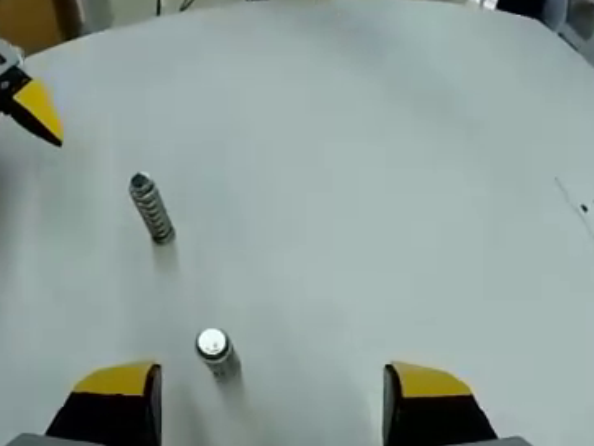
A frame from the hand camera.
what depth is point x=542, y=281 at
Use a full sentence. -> In this image, the depth of point x=542, y=281 is roughly 0.227 meters.
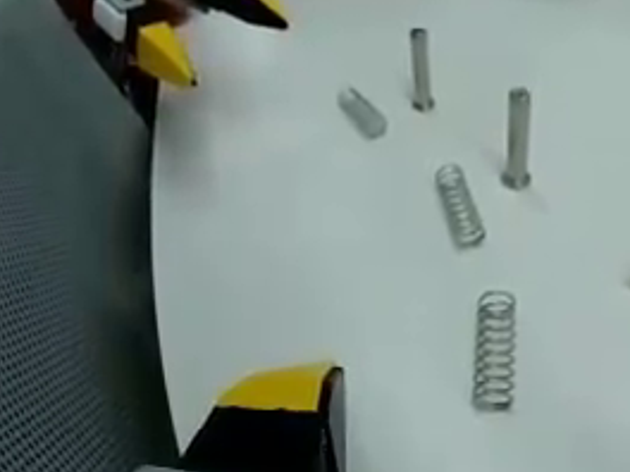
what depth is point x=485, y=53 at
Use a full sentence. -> In this image, the depth of point x=485, y=53 is roughly 0.404 meters.
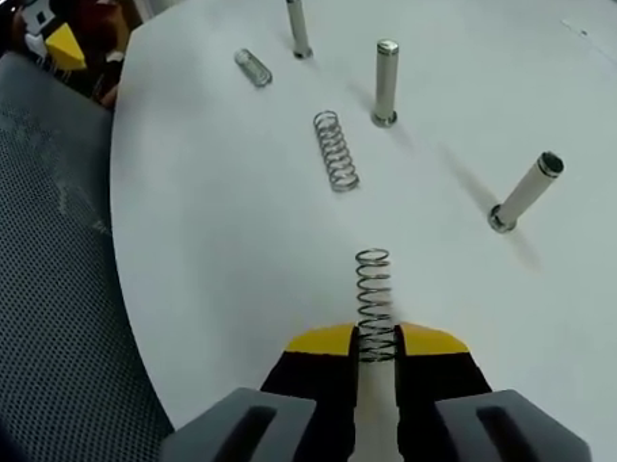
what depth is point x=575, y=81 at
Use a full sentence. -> In this image, the depth of point x=575, y=81 is roughly 0.158 meters.
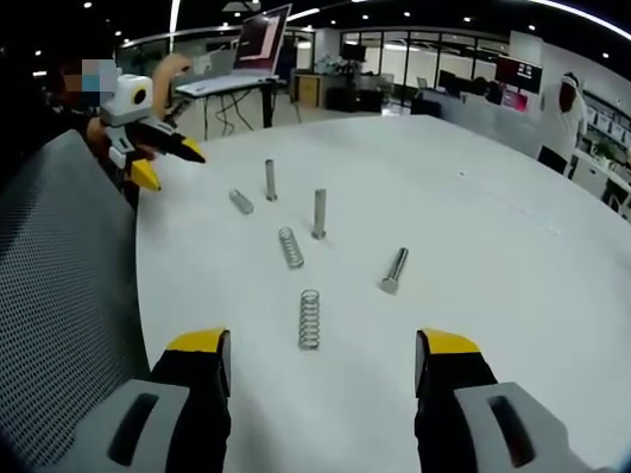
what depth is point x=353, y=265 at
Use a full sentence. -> In this image, the depth of point x=353, y=265 is roughly 0.260 meters.
